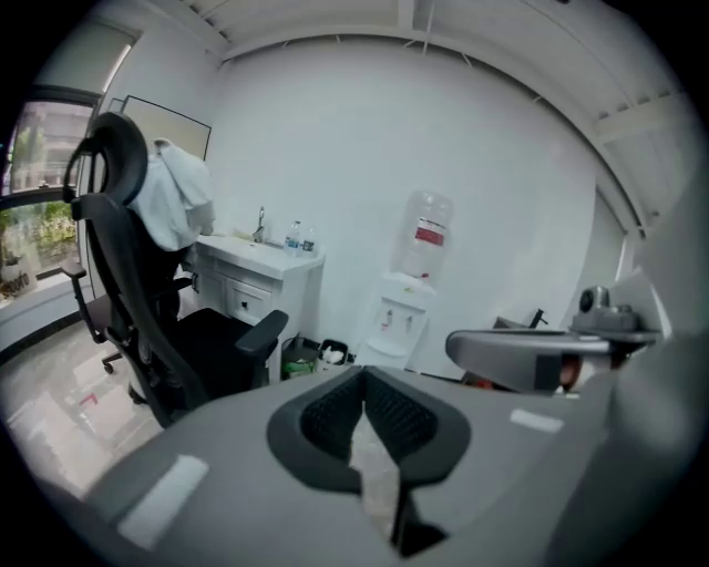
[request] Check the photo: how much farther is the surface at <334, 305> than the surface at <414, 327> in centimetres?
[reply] About 30.9cm
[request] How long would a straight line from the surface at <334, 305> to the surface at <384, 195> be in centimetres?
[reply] About 79.2cm
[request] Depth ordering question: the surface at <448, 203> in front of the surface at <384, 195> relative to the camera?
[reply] Yes
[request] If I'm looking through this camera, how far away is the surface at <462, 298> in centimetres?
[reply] About 104.5cm
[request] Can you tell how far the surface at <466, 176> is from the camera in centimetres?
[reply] About 84.2cm
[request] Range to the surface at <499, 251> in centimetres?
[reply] About 92.9cm
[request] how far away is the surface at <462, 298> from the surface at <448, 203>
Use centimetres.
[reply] About 66.2cm
